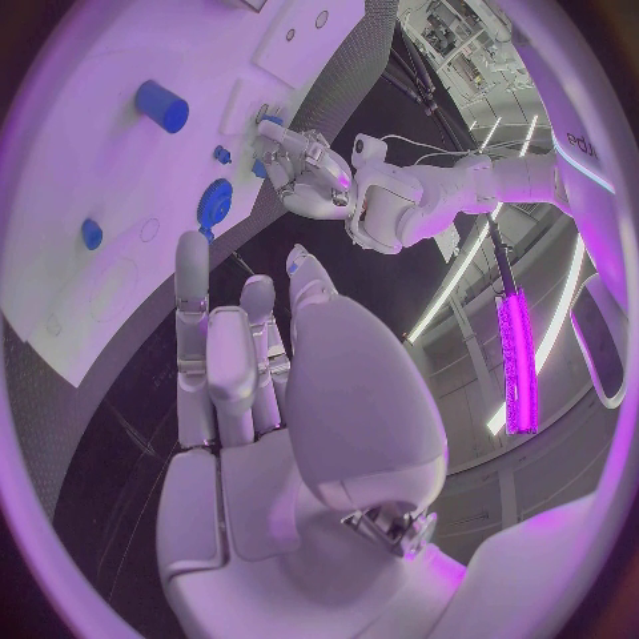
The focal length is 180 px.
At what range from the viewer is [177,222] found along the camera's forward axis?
0.560ft

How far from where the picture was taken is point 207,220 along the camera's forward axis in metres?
0.206

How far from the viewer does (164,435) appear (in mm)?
526

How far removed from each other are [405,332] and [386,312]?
0.735 ft

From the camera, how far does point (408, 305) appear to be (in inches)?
45.89

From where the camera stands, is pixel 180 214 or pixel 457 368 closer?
pixel 180 214

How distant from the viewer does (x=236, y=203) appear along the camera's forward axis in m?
0.289

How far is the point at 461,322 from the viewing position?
2178 millimetres

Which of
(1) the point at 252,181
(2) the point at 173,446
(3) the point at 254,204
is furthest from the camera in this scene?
(2) the point at 173,446

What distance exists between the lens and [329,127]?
41.8 centimetres

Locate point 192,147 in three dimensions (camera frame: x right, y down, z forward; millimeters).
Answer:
(-117, -133, 119)

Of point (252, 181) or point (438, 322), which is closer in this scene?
point (252, 181)

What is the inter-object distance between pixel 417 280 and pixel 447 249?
0.968 ft

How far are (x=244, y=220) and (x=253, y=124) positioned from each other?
0.768 ft

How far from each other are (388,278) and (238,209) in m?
1.005

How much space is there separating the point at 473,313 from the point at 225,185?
3.378 metres

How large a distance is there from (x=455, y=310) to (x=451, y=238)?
5.815 feet

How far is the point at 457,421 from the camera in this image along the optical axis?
2150 millimetres

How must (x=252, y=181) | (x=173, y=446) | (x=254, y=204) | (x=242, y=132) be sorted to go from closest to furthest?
1. (x=242, y=132)
2. (x=252, y=181)
3. (x=254, y=204)
4. (x=173, y=446)

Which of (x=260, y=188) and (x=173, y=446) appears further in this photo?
(x=173, y=446)

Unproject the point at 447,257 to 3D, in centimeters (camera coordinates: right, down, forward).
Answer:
(93.5, -34.2, 102.2)

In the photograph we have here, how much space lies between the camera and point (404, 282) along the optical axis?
110.8 cm

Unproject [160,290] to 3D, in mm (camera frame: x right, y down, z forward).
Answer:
(-232, -34, 213)
